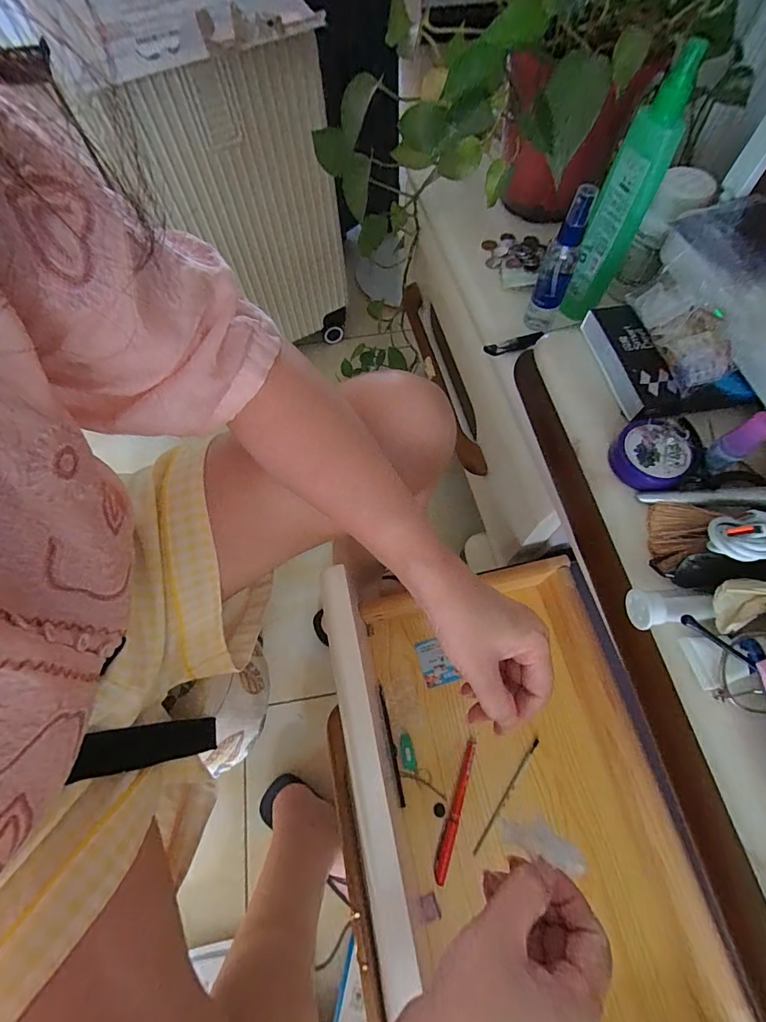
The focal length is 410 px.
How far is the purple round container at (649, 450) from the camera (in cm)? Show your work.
Edges: (607, 455), (702, 455)
Real span across the view ≈ 6.9 cm
Span in the image = 702 − 607 = 95 px
Depth = focal length × real span ÷ span in the image = 410 × 6.9 ÷ 95 = 29.8 cm
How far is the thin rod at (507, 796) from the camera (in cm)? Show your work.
Edges: (537, 737), (473, 857)
Real span across the view ≈ 14.6 cm
Span in the image = √((537 − 473)² + (857 − 737)²) = 136 px
Depth = focal length × real span ÷ span in the image = 410 × 14.6 ÷ 136 = 44.0 cm
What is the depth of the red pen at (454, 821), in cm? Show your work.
Edges: (470, 737), (436, 886)
Real span across the view ≈ 16.4 cm
Span in the image = √((470 − 436)² + (886 − 737)²) = 153 px
Depth = focal length × real span ÷ span in the image = 410 × 16.4 ÷ 153 = 43.9 cm
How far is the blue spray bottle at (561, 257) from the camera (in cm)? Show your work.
Edges: (584, 184), (536, 332)
Real span across the view ≈ 15.5 cm
Span in the image = √((584 − 536)² + (332 − 184)²) = 156 px
Depth = focal length × real span ÷ span in the image = 410 × 15.5 ÷ 156 = 40.7 cm
